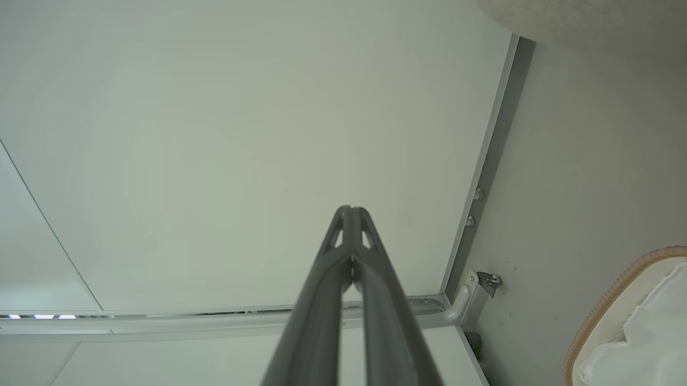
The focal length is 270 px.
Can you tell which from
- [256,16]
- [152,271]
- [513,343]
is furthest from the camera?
[152,271]

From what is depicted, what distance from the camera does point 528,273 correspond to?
0.618 metres

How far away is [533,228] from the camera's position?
0.603 metres

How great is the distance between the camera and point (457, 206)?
74.8cm

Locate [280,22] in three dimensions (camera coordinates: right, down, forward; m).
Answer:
(-0.122, -0.337, 0.513)

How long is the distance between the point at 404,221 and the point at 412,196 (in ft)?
0.280

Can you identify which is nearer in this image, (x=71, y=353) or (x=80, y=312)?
(x=71, y=353)

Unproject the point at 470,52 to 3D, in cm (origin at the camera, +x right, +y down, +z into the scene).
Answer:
(27.3, -30.0, 55.5)

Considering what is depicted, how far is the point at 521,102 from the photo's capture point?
63.4cm

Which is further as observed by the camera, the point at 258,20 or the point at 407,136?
the point at 407,136

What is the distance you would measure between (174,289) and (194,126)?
544mm

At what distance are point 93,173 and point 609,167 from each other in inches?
42.28

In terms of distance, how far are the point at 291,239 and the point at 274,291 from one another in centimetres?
22.1

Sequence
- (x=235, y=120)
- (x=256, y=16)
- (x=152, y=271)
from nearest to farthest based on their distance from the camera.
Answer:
(x=256, y=16)
(x=235, y=120)
(x=152, y=271)

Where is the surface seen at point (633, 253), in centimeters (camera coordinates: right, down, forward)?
(46.0, 9.8, 39.4)

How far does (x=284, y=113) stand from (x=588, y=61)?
60.2 centimetres

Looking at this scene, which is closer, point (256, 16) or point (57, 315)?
point (256, 16)

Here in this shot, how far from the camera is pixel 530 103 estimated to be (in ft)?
1.986

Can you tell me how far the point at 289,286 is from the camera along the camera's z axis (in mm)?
852

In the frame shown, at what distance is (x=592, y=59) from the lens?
0.451 m

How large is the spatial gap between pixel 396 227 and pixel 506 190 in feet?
1.006

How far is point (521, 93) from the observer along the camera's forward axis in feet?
2.080

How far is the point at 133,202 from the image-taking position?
0.660 m
